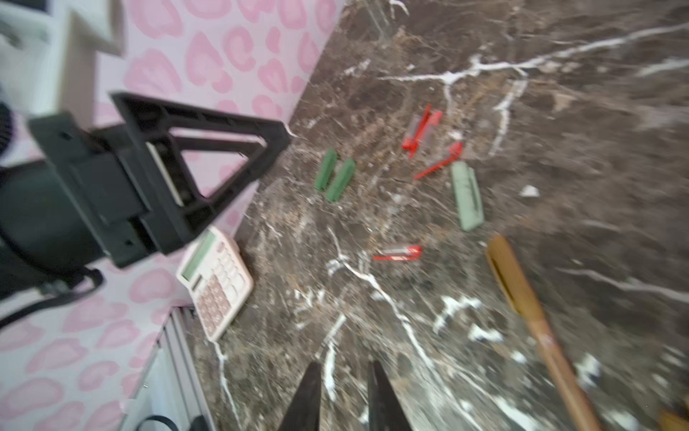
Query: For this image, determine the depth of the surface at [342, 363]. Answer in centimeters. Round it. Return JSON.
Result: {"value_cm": 25}
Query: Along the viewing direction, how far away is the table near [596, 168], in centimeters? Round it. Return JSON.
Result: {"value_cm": 17}
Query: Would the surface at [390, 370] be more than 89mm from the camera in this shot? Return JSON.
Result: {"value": true}
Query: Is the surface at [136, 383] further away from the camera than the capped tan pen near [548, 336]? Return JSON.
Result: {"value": true}
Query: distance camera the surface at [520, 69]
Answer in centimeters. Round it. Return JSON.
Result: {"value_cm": 22}
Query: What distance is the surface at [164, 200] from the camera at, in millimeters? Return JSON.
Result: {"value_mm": 106}
